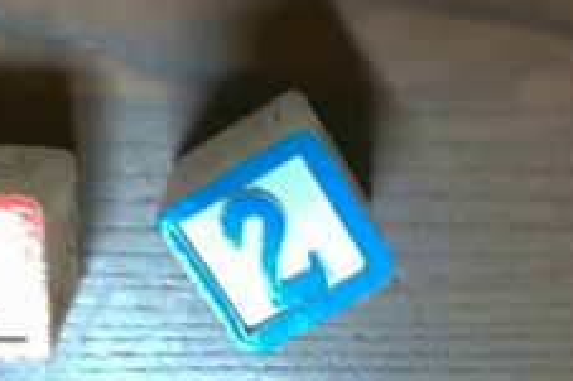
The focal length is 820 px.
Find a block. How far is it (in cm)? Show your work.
Position in the image: (266, 228)
Endpoints: (190, 276), (352, 179)
Span in pixels = sqrt((352 - 190)^2 + (276 - 179)^2) = 189 px
True span: about 3.0 cm
Depth = focal length * true span / span in pixels = 820 * 3.0 / 189 = 13.0 cm
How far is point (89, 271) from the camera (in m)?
0.17
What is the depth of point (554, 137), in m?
0.16
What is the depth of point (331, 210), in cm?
12.5
